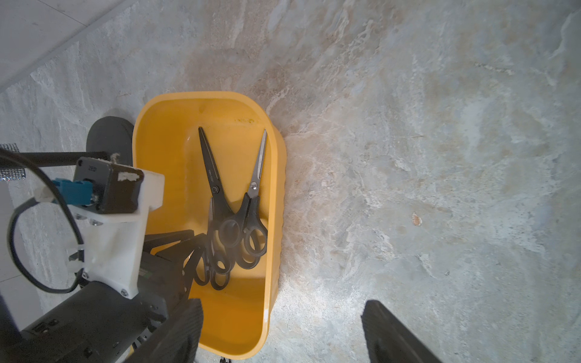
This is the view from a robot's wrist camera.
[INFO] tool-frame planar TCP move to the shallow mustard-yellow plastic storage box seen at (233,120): 6.0 centimetres to the left and 5.1 centimetres up
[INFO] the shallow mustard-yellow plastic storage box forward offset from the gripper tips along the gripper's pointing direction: 19.0 centimetres
